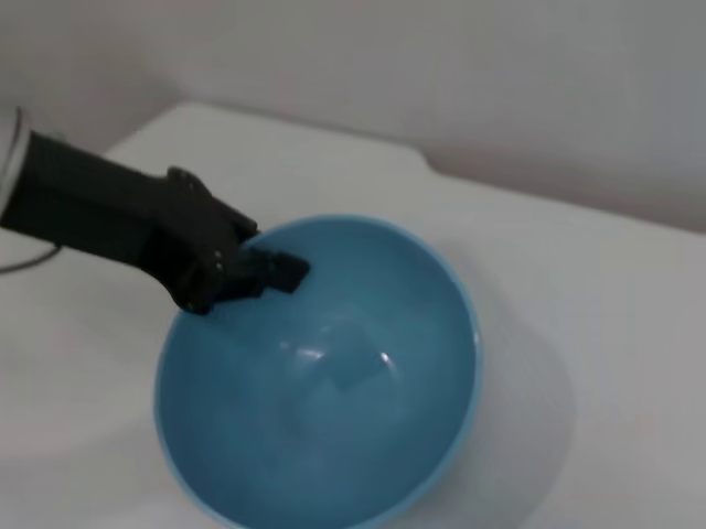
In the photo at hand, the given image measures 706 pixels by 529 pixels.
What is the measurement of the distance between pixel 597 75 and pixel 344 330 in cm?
23.0

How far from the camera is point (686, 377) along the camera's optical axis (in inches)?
15.34

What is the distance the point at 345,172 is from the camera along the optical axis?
570 millimetres

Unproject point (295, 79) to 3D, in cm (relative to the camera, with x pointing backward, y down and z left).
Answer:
(-60.3, -16.8, 5.9)

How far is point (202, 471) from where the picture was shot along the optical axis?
357 millimetres

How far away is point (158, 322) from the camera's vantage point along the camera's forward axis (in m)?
0.510

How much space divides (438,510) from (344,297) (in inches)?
5.54

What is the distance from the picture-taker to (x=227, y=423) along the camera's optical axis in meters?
0.396

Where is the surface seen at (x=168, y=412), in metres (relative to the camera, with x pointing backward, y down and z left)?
(-0.367, 0.080, 0.105)

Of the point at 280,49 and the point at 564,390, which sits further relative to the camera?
the point at 280,49

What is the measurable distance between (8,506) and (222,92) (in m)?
0.430

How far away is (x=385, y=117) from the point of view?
57.0 cm

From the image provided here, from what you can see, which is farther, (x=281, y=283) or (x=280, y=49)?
(x=280, y=49)

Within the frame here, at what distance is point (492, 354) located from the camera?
0.432m

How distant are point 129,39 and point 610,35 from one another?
50.7 centimetres

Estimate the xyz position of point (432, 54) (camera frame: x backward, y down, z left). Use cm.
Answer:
(-49.1, -15.5, -5.3)

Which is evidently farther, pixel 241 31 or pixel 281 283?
pixel 241 31

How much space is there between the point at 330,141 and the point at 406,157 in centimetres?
8.5

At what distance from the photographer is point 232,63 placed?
2.097ft

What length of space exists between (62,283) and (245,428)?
0.273 metres

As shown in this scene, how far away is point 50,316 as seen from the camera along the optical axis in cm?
55.1
